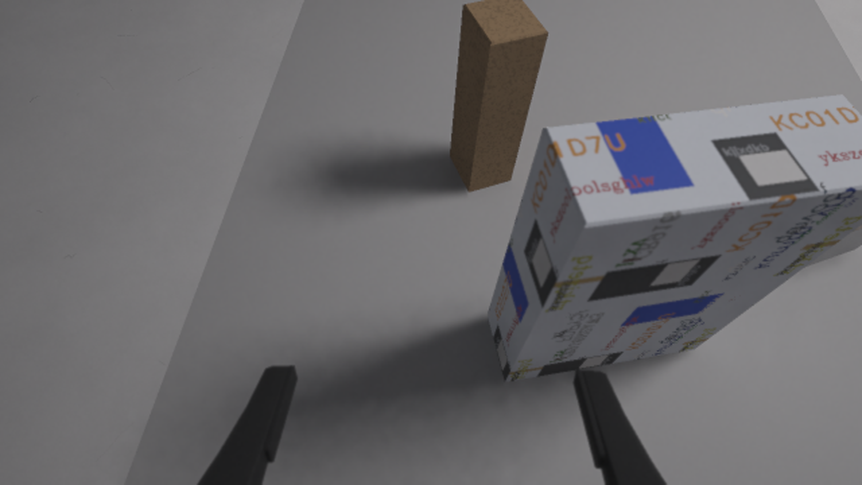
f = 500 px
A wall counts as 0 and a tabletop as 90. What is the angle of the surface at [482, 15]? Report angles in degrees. 89
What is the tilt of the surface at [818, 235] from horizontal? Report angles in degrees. 90
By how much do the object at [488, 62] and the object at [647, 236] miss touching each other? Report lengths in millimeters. 74
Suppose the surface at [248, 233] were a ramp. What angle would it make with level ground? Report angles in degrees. 0
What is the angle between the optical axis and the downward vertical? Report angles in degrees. 32
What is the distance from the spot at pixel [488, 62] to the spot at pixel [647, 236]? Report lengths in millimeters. 112
